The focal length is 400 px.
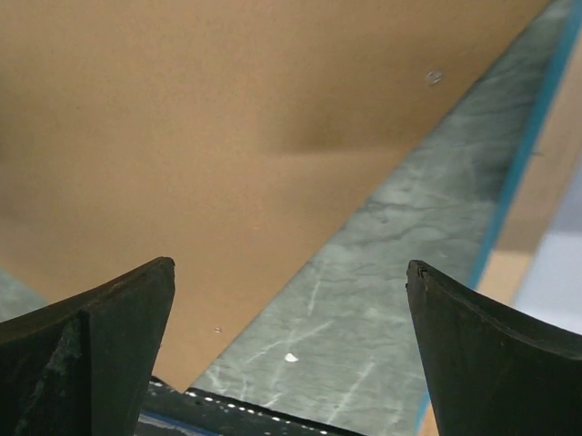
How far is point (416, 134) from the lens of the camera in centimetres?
15.9

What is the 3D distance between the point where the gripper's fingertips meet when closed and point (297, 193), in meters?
0.056

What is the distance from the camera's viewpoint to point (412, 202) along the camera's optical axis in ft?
0.577

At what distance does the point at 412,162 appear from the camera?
0.545 feet

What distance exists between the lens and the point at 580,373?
0.054 m

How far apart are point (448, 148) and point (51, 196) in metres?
0.251

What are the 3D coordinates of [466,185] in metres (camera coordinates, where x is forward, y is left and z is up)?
(0.163, -0.074, 0.014)

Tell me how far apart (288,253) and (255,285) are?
0.038 m

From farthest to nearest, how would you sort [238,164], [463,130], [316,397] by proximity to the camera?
[316,397] > [238,164] > [463,130]

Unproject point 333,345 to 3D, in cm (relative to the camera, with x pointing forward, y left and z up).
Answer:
(25.0, -2.7, -8.1)

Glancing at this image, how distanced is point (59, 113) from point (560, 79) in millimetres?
242

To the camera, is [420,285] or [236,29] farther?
[236,29]

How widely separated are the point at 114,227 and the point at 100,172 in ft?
0.137

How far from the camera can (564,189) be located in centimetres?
15.0

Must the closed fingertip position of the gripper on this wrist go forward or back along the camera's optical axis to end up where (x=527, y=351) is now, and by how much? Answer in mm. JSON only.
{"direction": "back", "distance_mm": 83}

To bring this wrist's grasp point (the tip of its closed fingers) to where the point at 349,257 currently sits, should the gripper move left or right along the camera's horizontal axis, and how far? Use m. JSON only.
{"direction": "right", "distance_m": 0.031}

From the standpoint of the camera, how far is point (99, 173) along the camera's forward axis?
0.786 ft

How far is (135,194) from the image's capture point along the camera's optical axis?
0.783 feet

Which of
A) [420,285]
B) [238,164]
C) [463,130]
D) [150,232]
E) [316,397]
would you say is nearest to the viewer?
[420,285]

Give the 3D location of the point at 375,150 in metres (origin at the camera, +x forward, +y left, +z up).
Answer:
(0.169, -0.036, 0.029)

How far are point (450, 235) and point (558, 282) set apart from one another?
0.170 ft

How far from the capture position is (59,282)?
32.9cm

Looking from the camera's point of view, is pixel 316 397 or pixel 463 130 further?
pixel 316 397

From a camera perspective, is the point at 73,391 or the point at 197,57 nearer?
the point at 73,391

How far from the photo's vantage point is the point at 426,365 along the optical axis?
12.3 centimetres

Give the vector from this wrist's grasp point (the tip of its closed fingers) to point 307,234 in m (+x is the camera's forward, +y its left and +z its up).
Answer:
(0.059, -0.009, 0.009)

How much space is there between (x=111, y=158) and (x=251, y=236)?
9.2cm
